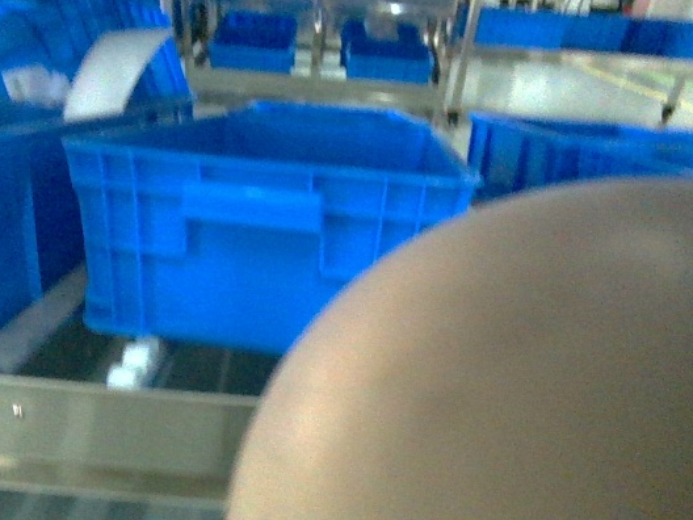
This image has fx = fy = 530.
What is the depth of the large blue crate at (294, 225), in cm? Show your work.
Real size ≈ 30.5 cm
Edge pixels: (86, 250), (467, 205)
Size in pixels = √((467 − 86)² + (250 − 205)²) = 384 px
Distance = focal length × real size / size in pixels = 530 × 30.5 / 384 = 42.1 cm
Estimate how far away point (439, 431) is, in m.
0.062
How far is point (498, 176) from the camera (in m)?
1.048
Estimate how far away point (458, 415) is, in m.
0.062
